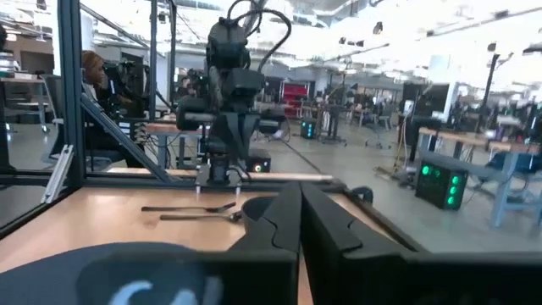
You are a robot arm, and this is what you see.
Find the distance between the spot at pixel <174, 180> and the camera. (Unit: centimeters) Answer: Estimated at 78.7 cm.
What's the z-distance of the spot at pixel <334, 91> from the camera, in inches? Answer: Depth: 196.4 in.
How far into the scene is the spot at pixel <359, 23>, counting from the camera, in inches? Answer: 186.9 in, roughly.
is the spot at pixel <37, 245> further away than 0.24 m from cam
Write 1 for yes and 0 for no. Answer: 1
